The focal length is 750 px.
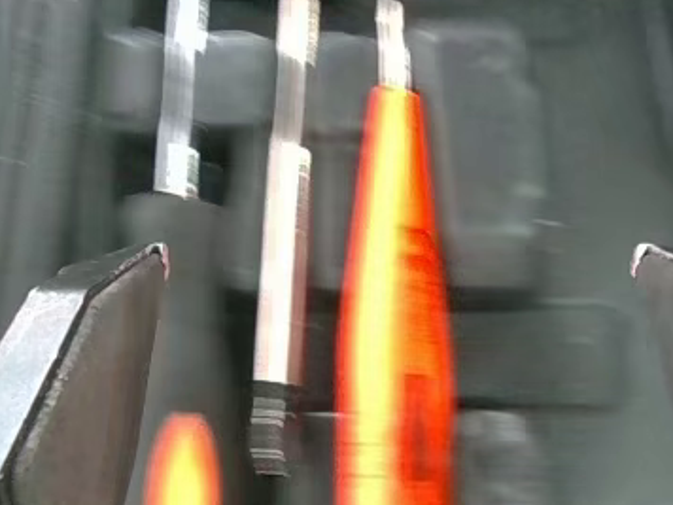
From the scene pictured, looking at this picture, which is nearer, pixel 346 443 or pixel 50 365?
pixel 50 365

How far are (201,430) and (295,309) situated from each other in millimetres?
26

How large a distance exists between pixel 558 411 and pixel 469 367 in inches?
0.68

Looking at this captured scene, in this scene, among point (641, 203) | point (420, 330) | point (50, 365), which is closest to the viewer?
point (50, 365)

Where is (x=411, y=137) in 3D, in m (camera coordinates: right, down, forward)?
(0.013, -0.020, 0.132)

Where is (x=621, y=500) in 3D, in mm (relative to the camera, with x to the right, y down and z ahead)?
(49, 43, 128)

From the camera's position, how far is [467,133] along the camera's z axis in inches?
5.27

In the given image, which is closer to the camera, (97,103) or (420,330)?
(420,330)

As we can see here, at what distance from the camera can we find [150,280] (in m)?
0.12

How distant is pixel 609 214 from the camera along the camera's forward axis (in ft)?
0.47

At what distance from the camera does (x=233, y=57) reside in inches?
5.66

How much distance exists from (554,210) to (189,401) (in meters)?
0.08

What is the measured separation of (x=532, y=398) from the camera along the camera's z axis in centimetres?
13.5

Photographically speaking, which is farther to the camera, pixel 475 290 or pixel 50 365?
pixel 475 290

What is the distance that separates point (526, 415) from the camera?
0.13m

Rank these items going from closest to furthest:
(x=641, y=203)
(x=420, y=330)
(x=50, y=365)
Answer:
(x=50, y=365), (x=420, y=330), (x=641, y=203)

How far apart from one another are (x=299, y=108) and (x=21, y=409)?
0.09 metres

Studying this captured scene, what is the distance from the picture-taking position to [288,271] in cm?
13.4

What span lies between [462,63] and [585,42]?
3.3 cm

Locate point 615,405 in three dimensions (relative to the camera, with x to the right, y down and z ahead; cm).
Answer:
(5.0, 2.7, 13.3)

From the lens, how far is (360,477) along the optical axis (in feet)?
0.37

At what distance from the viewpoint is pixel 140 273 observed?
0.12 metres

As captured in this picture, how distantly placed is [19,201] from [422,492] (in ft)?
0.28
